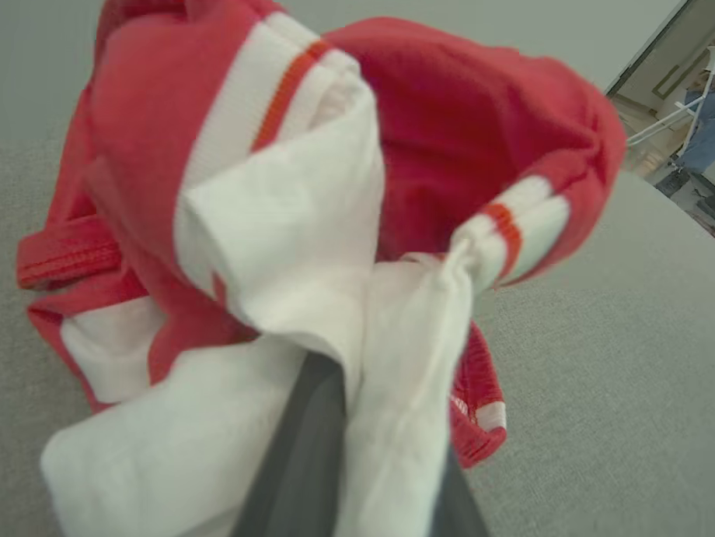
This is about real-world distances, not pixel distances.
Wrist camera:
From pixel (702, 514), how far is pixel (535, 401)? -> They're about 13.0 cm apart.
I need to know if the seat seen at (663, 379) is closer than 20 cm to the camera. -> No
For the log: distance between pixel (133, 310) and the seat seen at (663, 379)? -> They're about 36.0 cm apart.
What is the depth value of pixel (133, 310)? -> 11.1 cm from the camera.
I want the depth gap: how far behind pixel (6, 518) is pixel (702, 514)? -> Looks like 11.3 cm.
